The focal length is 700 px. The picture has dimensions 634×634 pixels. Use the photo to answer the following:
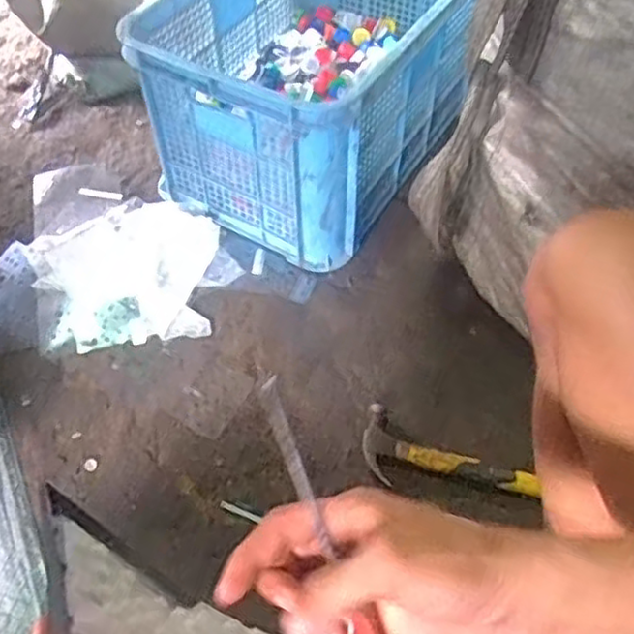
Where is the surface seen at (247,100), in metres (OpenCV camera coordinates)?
(-0.084, -0.260, 0.813)

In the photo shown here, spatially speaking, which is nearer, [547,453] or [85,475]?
[547,453]

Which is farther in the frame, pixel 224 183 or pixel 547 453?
pixel 224 183

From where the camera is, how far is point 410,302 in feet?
3.17

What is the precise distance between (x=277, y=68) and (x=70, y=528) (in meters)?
0.89

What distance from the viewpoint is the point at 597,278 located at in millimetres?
422

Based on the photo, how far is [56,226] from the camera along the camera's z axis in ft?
3.51

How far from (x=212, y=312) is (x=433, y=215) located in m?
0.35

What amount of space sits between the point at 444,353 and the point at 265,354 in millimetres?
236

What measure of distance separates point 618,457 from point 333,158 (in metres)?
0.53

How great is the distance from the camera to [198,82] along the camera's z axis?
82.6 cm

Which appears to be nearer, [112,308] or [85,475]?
[85,475]

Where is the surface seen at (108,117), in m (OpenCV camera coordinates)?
(-0.373, -0.356, 1.205)

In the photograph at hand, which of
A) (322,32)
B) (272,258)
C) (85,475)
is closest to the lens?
(85,475)

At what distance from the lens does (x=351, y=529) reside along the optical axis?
36.7 centimetres

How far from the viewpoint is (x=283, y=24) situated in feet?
3.78

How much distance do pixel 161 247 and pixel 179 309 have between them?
116 mm

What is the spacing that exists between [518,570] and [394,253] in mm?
788

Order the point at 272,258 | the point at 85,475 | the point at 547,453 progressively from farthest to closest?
the point at 272,258 > the point at 85,475 > the point at 547,453

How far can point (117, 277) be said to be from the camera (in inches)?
39.43

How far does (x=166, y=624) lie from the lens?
443 millimetres

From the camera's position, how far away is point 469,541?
0.35 meters

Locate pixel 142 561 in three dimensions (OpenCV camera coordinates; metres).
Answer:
(-0.190, 0.263, 0.784)
